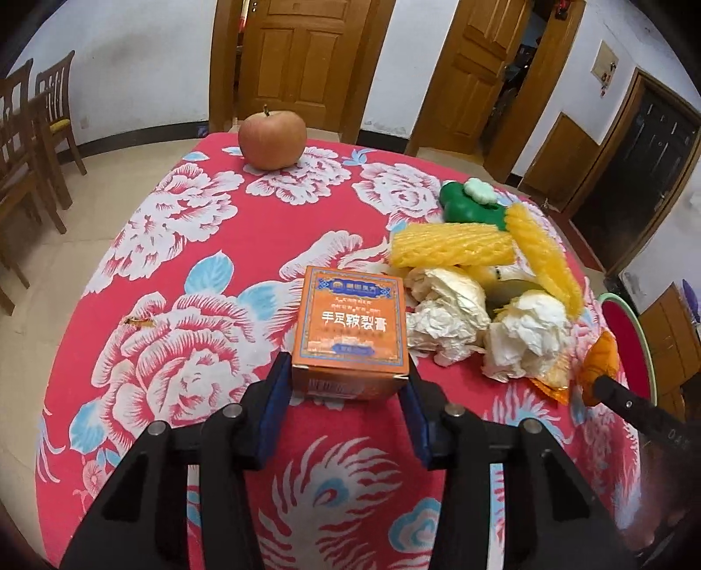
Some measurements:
Check which of the point at (210, 146) and the apple near (271, 138) is farther from the camera.
the point at (210, 146)
In this picture, how far from the camera is the orange box near (352, 333) (m)? Roughly is fine.
roughly 0.10 m
the table near (184, 272) further than 0.1 m from cam
yes
Could you work out the distance between the apple near (271, 138) and the orange box near (352, 333) (m)? Roughly is fine.
roughly 0.21 m
The table near (184, 272) is how far from the point at (181, 366) (m)? Roughly is fine.
roughly 0.07 m
